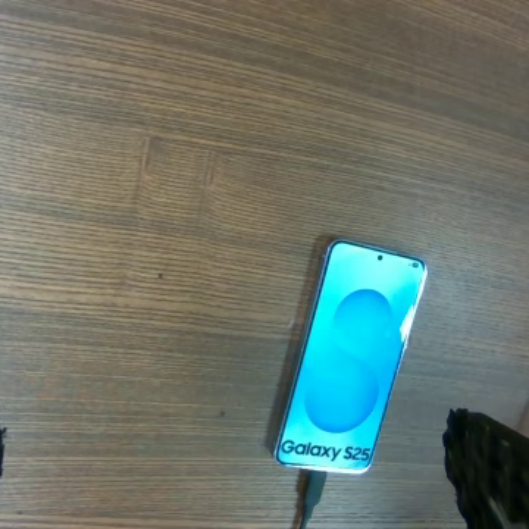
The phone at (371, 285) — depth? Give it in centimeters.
29.5 cm
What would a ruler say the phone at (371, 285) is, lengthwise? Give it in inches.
5.8 in
